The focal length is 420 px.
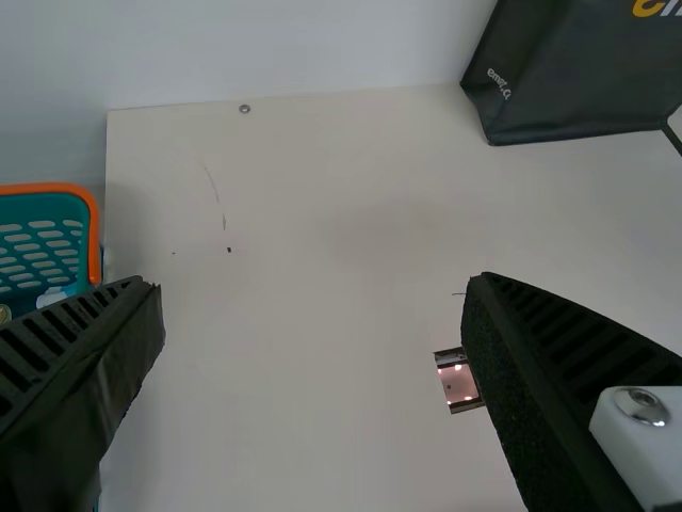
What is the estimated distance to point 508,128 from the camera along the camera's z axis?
547mm

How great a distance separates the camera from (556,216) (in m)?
0.514

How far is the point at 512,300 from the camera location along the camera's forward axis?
101 mm

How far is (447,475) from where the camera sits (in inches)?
14.60

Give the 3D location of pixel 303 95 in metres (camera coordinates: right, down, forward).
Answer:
(-0.051, -0.207, 0.559)

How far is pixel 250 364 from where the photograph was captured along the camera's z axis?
0.397 metres

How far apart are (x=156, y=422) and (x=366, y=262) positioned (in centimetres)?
25.4

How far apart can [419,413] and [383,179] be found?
26.9 centimetres

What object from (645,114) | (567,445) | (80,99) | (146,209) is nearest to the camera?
(567,445)

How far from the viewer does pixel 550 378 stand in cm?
7.6

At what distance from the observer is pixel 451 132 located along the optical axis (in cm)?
55.7

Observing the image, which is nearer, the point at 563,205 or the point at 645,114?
the point at 563,205

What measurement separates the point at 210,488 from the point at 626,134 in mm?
681

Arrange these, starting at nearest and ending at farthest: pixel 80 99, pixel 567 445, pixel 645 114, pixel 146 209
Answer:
1. pixel 567 445
2. pixel 146 209
3. pixel 80 99
4. pixel 645 114

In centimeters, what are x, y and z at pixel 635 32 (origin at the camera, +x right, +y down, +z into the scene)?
(32.5, -23.9, 45.5)

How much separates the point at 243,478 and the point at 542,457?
1.131ft

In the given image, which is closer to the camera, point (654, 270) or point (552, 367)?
point (552, 367)

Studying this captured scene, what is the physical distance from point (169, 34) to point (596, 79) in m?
0.502

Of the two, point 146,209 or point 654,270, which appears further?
point 654,270

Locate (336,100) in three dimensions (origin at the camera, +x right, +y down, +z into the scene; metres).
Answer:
(-0.007, -0.200, 0.560)

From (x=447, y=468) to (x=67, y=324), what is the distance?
37.1 centimetres

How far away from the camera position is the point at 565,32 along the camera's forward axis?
0.435 m

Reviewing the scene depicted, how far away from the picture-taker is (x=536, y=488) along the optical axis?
0.244 ft
